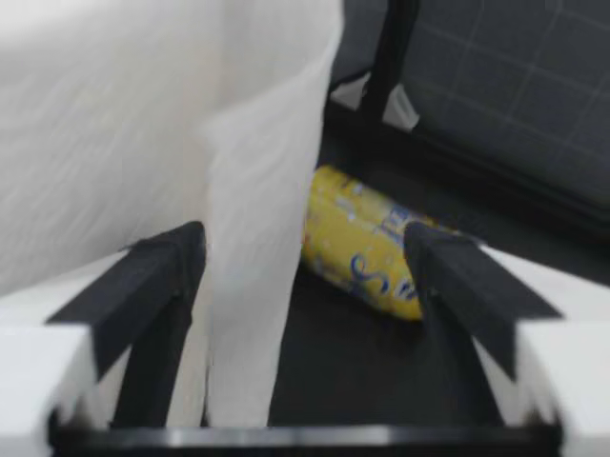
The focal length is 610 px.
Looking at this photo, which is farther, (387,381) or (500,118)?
(500,118)

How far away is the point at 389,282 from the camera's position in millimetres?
379

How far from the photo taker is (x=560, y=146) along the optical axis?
20.46 inches

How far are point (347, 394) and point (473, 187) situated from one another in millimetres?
242

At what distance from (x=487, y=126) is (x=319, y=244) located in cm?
22.8

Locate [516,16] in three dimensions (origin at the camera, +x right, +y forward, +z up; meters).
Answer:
(0.165, 0.468, 0.171)

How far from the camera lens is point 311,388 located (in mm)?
371

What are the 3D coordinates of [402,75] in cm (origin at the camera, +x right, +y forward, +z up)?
(9.0, 54.3, 14.5)

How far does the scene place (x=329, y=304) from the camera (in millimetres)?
419

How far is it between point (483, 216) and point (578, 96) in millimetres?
121

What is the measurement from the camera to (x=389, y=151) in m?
0.55

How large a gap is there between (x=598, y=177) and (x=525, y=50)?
0.13m

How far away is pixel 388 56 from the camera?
1.716ft

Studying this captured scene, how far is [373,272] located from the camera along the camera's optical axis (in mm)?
383

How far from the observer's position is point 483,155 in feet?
1.81

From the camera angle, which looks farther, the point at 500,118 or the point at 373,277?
the point at 500,118

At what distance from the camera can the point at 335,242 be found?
39.7 cm

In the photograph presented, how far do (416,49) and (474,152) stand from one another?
108mm

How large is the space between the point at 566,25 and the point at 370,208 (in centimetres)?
21.6

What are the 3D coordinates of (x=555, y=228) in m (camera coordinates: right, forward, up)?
(0.211, 0.506, 0.008)

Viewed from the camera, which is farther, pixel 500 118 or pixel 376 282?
pixel 500 118
